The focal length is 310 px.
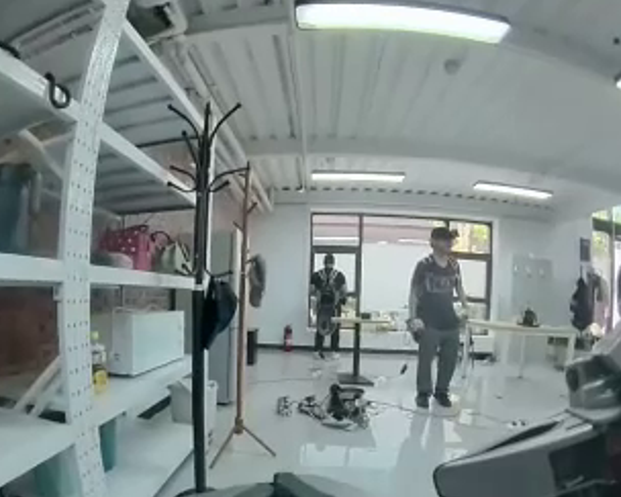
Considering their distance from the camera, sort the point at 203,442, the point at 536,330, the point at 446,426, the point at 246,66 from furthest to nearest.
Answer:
the point at 536,330 → the point at 246,66 → the point at 446,426 → the point at 203,442

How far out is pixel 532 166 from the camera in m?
3.789

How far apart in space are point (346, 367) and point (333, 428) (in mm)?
2057

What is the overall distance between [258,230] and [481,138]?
3.530 meters

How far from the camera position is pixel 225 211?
427.2cm

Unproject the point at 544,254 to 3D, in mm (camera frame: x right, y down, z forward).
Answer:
(4521, -105, 5431)

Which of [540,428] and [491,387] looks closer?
[540,428]

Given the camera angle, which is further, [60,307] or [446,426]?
[446,426]

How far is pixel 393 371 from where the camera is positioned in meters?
3.941

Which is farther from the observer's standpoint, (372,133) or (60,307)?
(372,133)

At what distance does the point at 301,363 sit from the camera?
419.2 centimetres

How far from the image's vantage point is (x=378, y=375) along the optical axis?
145.12 inches

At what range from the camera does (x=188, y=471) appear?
125.2 cm

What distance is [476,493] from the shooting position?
13.9 cm

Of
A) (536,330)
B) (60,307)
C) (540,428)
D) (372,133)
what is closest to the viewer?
(540,428)

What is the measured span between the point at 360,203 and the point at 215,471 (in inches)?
190.63

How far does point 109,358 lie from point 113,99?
46.60 inches

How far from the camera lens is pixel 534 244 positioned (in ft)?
17.925

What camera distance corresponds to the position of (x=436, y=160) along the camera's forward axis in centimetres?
378.4

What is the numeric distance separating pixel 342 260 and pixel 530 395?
3443 millimetres

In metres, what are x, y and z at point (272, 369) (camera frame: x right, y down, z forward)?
(-0.473, 1.541, 3.714)

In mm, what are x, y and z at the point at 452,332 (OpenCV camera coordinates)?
(1357, 734, 2740)

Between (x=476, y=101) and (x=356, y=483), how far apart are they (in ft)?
11.160
